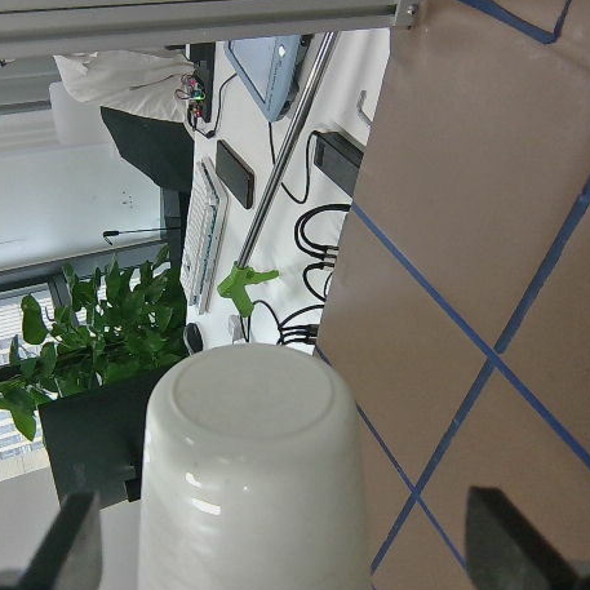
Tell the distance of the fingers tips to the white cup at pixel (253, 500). Roughly 24 millimetres.
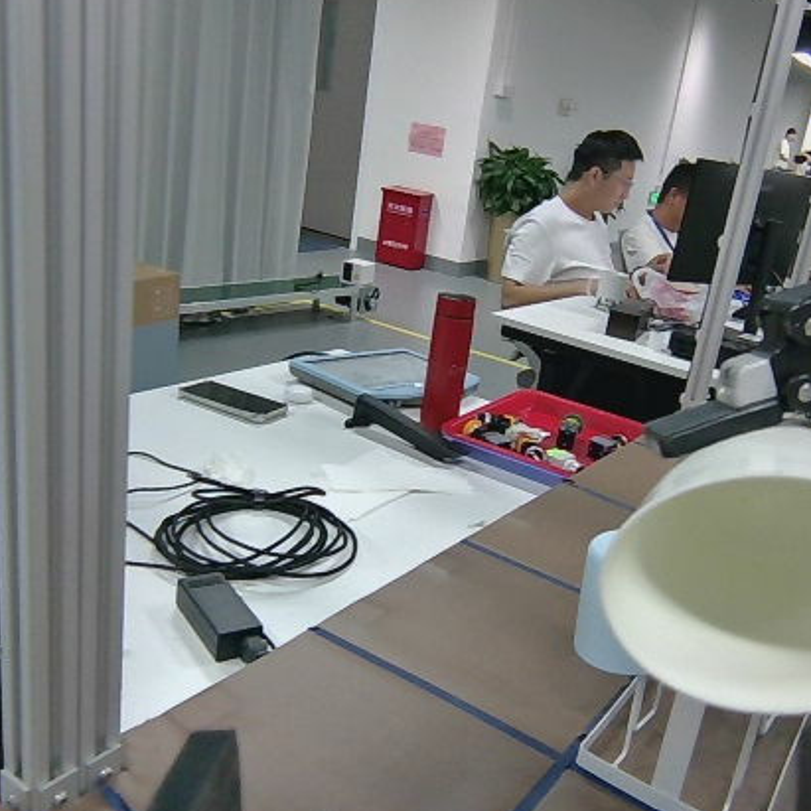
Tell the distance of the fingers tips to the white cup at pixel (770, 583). Roughly 133 millimetres.
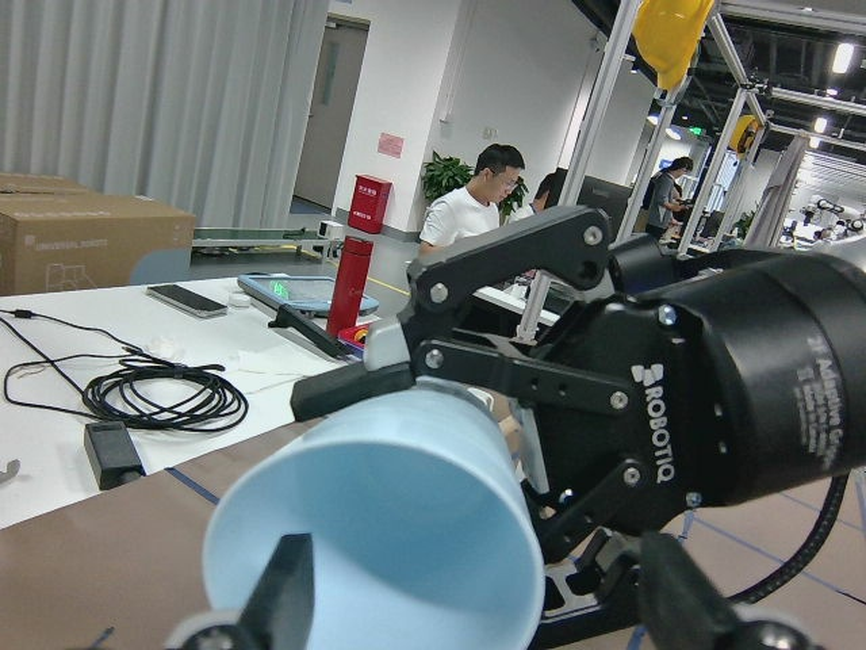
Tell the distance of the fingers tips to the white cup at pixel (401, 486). Roughly 62 millimetres.
